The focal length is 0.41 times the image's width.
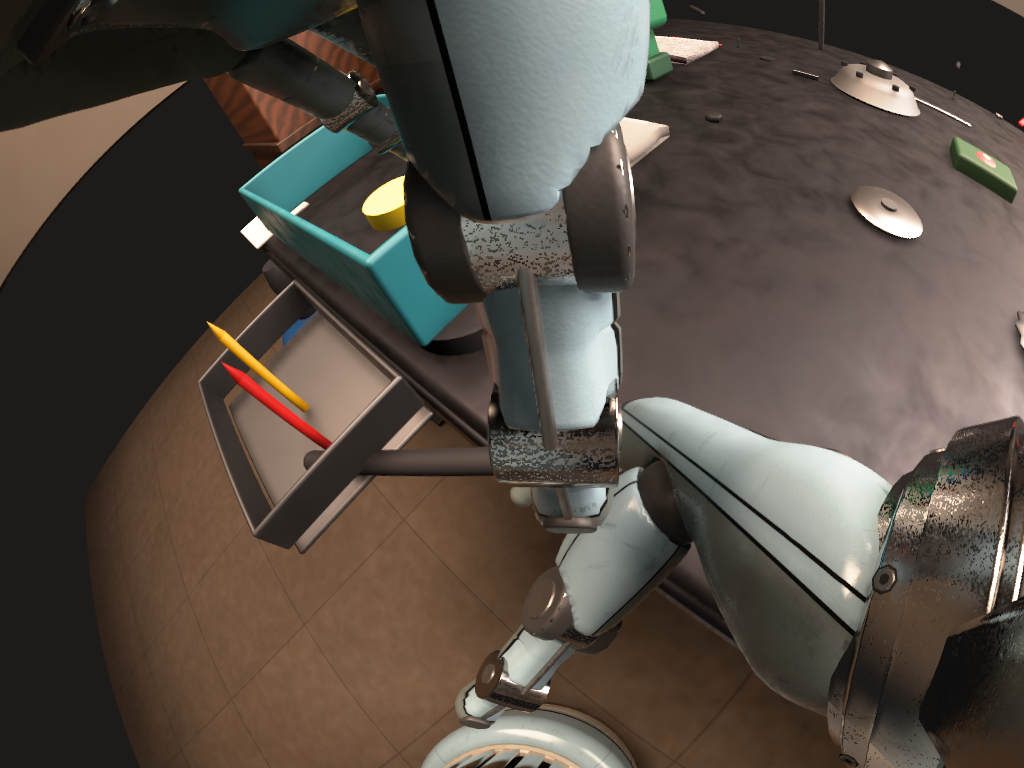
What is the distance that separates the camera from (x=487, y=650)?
907 millimetres

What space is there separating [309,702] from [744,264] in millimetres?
1473

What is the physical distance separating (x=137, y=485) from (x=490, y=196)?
2742 mm

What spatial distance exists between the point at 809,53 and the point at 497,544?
5.227 ft

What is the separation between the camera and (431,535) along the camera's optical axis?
3.677 feet

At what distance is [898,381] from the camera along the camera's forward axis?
0.230m

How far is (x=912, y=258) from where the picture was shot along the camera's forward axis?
278mm

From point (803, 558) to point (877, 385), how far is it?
30.7 centimetres

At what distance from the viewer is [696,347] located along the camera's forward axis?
301mm

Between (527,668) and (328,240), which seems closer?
(527,668)

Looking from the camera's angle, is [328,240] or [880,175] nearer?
[328,240]

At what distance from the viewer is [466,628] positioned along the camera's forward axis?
37.46 inches

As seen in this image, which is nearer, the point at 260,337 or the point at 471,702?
the point at 471,702

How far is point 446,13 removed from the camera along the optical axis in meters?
0.024

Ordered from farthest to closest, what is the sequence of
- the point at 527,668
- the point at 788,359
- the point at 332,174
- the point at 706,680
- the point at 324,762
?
the point at 324,762 → the point at 706,680 → the point at 332,174 → the point at 788,359 → the point at 527,668

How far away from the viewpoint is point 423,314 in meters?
0.323

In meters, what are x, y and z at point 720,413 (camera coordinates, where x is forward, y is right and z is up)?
(0.268, 0.147, -0.021)

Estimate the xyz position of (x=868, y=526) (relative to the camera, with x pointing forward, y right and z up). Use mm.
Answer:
(43, 53, -21)

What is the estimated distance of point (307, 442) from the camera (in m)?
0.380

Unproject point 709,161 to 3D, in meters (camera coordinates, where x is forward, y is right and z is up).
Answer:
(0.431, 0.248, 0.280)

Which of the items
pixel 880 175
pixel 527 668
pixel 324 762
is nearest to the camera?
pixel 527 668

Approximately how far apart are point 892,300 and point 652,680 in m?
0.922

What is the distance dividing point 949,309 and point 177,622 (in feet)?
7.524
